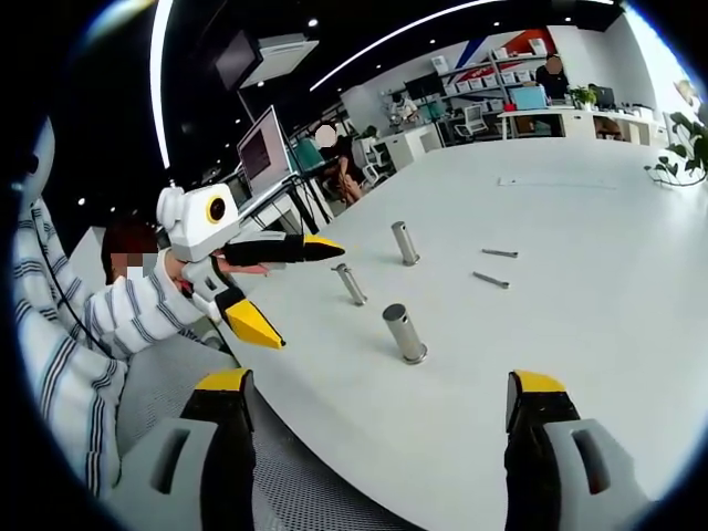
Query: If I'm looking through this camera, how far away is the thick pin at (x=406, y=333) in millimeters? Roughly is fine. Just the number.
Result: 188
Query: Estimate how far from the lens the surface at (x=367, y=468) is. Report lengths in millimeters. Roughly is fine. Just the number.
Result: 139
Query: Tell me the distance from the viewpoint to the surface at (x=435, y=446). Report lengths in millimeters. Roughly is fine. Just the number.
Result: 137
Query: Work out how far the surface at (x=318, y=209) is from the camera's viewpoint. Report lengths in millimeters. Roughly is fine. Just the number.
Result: 2100
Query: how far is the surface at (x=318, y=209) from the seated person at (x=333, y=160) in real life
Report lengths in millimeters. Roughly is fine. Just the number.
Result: 483
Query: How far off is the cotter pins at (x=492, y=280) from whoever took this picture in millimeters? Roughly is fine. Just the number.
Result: 245
